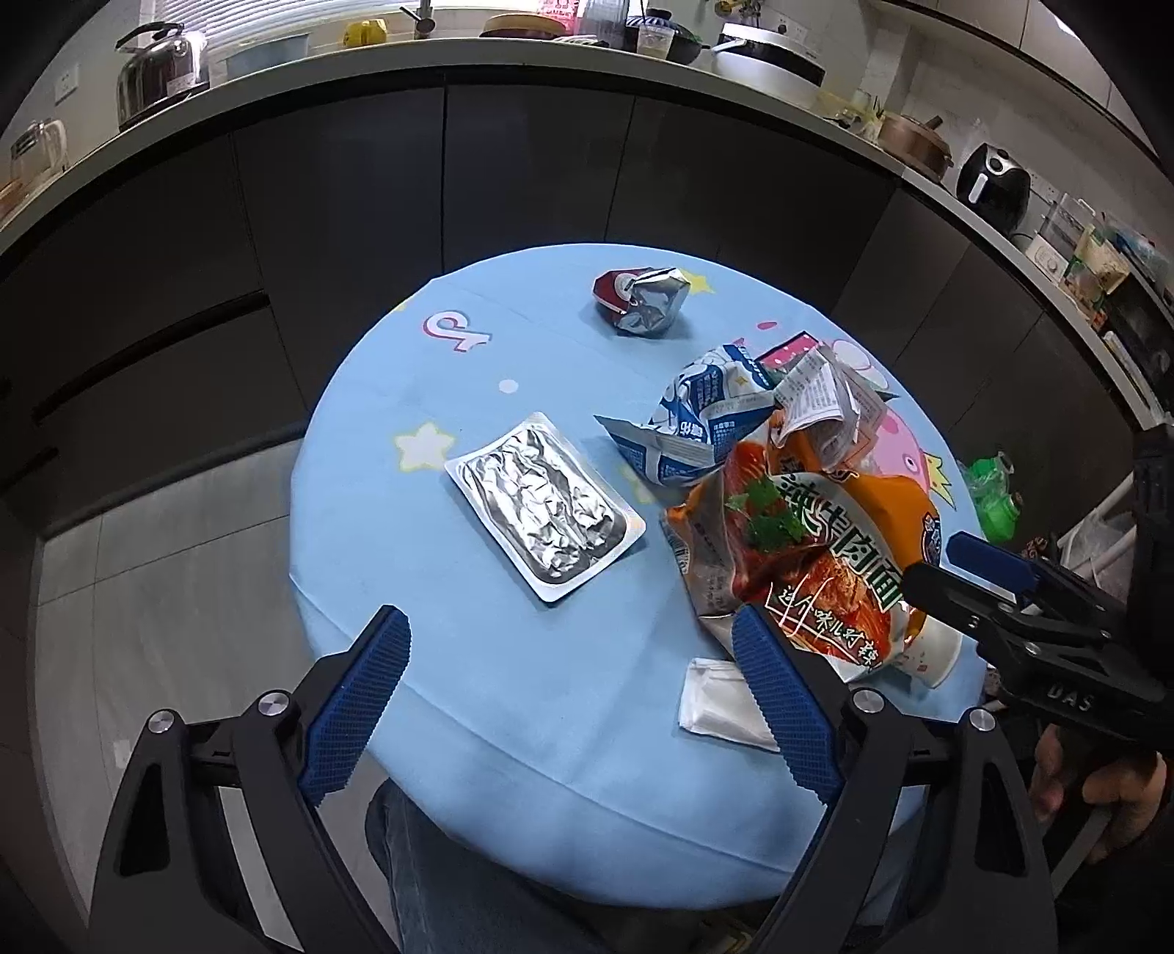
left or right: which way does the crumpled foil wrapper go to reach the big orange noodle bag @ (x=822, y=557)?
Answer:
right
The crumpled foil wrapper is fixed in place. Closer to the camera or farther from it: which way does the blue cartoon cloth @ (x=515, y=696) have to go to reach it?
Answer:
farther
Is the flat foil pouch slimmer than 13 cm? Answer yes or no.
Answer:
Yes
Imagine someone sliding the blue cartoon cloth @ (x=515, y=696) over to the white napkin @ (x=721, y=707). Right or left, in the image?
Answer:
right
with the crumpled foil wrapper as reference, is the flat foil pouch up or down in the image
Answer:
down
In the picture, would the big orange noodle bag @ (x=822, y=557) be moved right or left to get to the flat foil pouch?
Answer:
left
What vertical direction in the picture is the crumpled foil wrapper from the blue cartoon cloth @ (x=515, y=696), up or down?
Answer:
up
